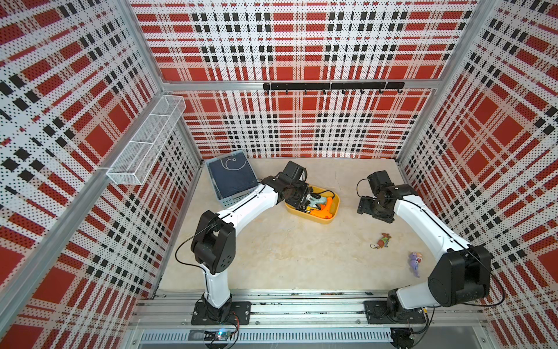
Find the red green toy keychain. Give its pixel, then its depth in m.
(383, 242), 0.904 m
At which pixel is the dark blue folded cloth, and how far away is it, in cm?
(231, 175), 108.2 cm
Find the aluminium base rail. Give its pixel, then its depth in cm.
(277, 318), 74.2 cm
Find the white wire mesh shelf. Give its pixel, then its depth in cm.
(135, 162), 70.4 cm
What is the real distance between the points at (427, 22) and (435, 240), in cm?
77.4
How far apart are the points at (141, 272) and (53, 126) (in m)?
0.55
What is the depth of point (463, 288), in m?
0.43
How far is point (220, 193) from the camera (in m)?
1.03
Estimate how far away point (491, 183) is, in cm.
71.5
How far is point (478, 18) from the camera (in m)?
0.73
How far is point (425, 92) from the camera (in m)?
0.96
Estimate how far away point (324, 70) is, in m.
0.89
